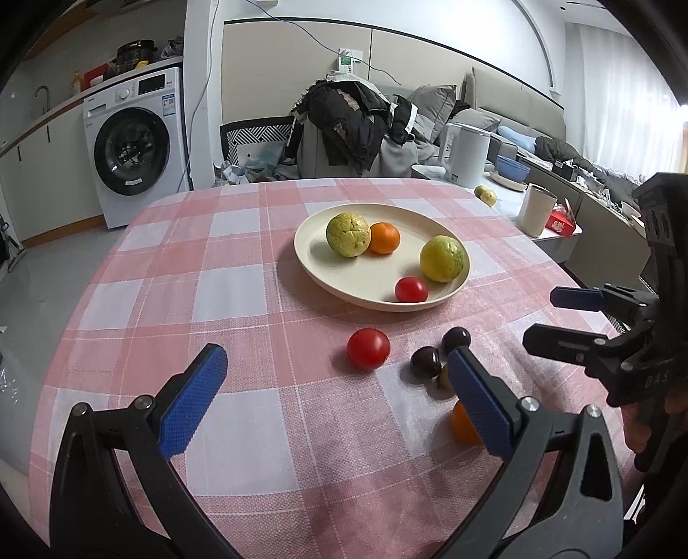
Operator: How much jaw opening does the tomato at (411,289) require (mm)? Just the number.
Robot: 30
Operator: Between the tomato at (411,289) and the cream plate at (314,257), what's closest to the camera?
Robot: tomato
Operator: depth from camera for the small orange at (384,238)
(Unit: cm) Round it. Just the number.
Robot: 28
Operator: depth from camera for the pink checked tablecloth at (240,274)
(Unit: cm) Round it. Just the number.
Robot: 26
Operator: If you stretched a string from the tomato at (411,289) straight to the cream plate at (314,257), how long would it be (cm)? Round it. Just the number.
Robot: 11
